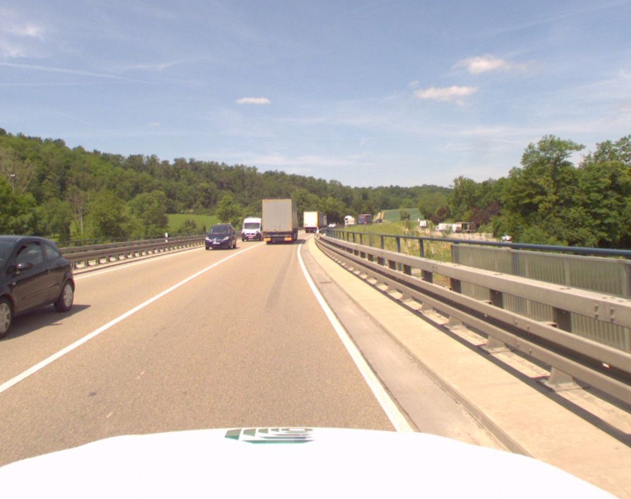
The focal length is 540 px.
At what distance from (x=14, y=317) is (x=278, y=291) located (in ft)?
19.8

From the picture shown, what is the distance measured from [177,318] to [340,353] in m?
3.50

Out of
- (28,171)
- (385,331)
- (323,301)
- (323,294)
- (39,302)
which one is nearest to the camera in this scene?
(385,331)

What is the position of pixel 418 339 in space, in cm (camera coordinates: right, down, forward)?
(119, 105, 665)

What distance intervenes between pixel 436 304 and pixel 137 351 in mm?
3796

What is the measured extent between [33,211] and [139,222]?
26.8 metres

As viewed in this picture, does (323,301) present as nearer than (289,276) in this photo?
Yes

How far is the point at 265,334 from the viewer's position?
24.5ft

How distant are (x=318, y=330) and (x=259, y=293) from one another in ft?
14.9

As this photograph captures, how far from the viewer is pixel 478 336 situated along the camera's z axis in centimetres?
664

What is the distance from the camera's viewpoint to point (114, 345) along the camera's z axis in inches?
268

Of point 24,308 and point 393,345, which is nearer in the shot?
point 393,345

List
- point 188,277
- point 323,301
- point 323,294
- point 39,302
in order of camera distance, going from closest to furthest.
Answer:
point 39,302
point 323,301
point 323,294
point 188,277

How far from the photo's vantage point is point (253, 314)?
30.3 ft

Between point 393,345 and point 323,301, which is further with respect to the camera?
point 323,301

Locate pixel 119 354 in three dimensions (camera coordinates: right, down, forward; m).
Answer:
(-2.35, 1.24, 6.30)

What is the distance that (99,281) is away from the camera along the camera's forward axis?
591 inches

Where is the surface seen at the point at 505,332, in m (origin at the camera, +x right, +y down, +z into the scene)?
(1.68, 0.73, 5.12)

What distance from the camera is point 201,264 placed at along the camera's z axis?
21.5 meters

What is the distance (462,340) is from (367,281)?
6.74m

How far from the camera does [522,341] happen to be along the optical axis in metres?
4.79

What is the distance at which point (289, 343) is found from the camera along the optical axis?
6997 mm

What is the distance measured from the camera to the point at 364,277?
14.1 metres
